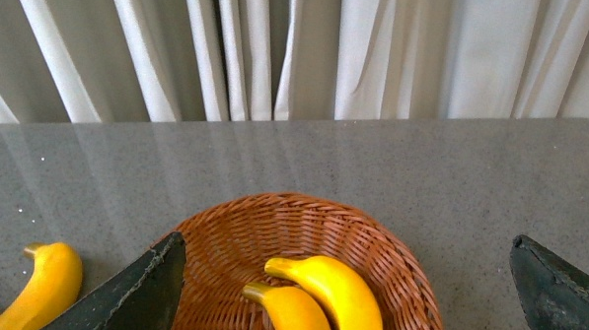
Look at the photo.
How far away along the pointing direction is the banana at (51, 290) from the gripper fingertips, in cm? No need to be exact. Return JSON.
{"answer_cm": 16}

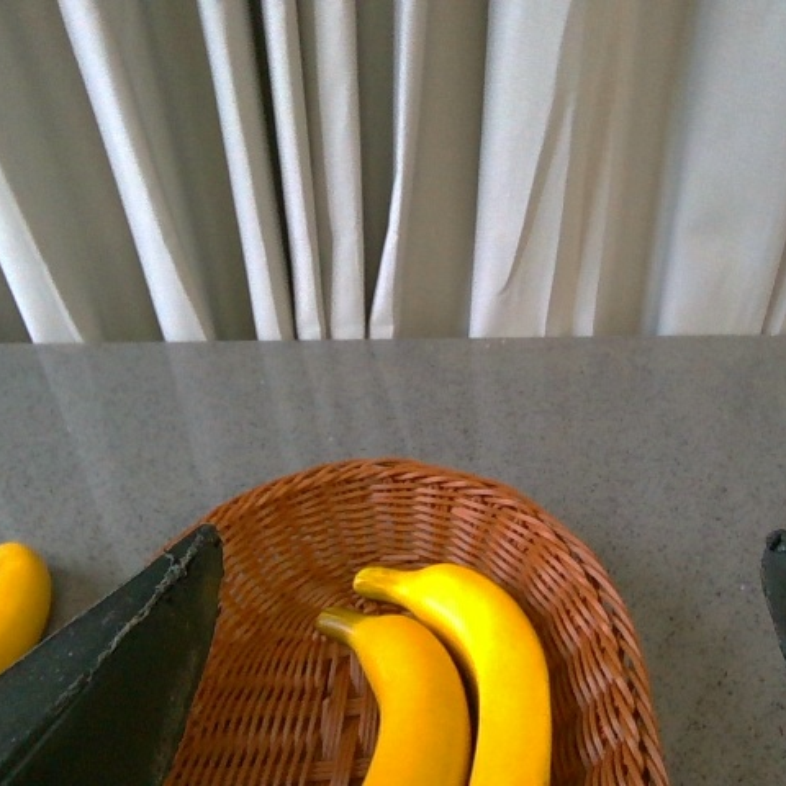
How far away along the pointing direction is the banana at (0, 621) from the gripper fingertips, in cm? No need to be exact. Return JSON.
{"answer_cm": 16}

